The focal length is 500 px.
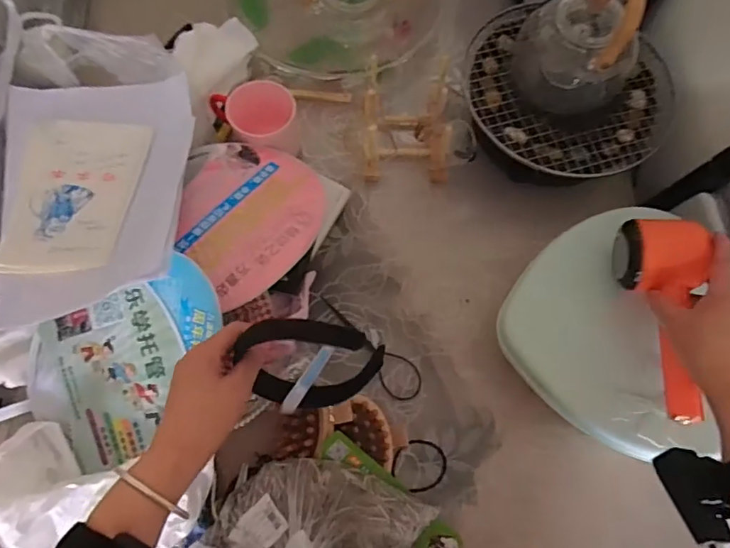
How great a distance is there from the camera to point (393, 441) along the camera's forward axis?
0.57 meters

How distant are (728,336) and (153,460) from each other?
457mm

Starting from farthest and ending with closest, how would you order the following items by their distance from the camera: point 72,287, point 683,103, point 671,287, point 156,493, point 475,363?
point 683,103
point 475,363
point 72,287
point 671,287
point 156,493

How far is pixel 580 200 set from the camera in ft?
2.20

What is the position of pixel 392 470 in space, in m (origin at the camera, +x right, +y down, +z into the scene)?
(0.032, 0.222, 0.564)

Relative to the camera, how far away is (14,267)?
0.55 metres

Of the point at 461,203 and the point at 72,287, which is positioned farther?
the point at 461,203

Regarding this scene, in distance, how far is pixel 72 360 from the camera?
54.7 cm

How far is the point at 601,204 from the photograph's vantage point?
674mm

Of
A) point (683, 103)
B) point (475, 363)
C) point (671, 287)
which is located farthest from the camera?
point (683, 103)

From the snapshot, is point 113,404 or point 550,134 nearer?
point 113,404

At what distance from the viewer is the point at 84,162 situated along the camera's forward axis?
59.4 centimetres

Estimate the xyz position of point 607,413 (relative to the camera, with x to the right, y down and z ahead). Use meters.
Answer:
(0.255, 0.146, 0.513)

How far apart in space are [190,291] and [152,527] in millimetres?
217

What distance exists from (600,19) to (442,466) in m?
0.53

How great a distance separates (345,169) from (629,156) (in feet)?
1.21

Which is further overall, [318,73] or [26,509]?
[318,73]

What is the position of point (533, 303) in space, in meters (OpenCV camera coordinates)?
(0.189, 0.033, 0.550)

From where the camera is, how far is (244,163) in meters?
0.61

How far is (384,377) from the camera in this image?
0.59m

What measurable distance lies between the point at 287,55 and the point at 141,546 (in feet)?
2.16

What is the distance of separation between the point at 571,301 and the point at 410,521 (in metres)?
0.29

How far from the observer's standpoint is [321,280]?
641 mm
